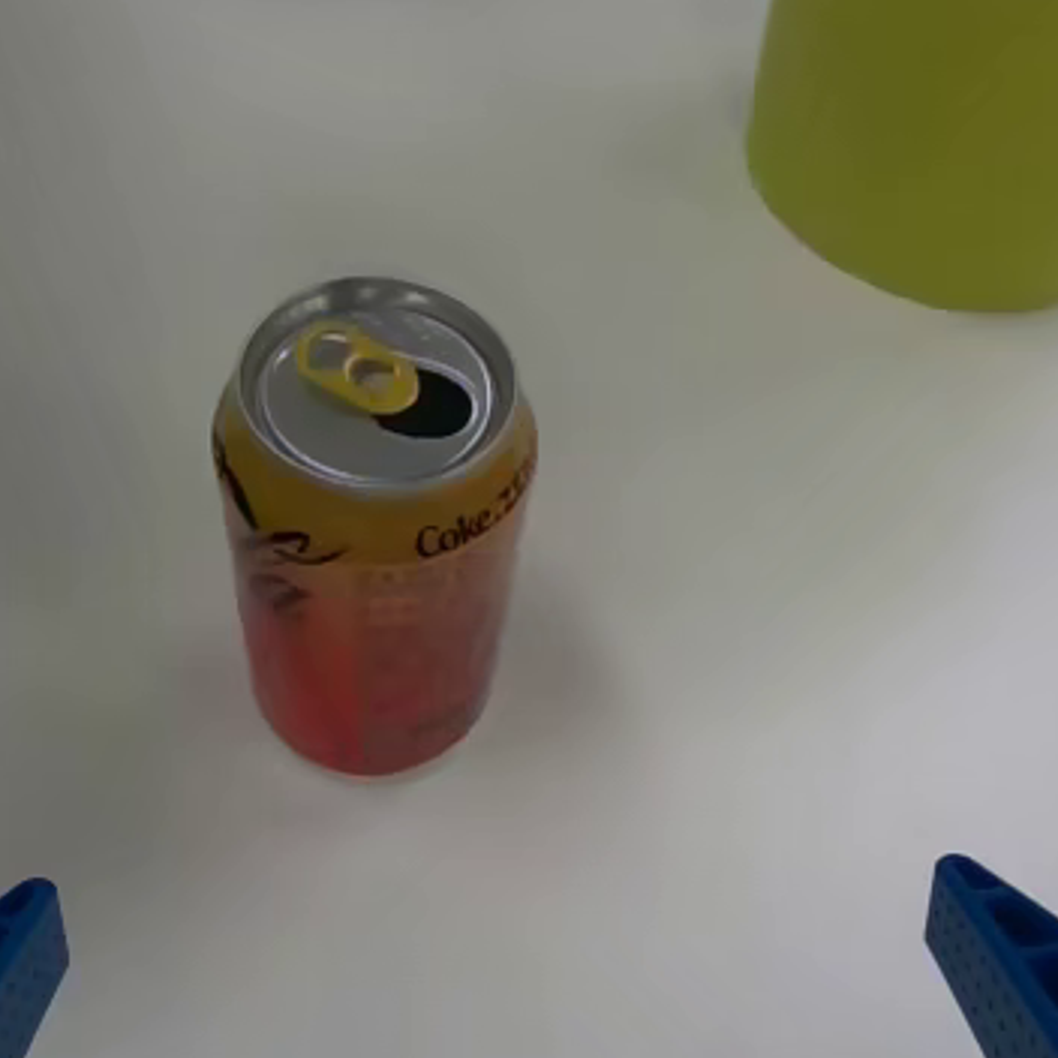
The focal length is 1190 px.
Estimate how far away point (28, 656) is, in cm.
32.0
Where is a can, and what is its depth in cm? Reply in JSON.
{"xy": [377, 479], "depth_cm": 21.7}
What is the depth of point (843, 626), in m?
0.360
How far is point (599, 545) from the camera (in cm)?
36.8
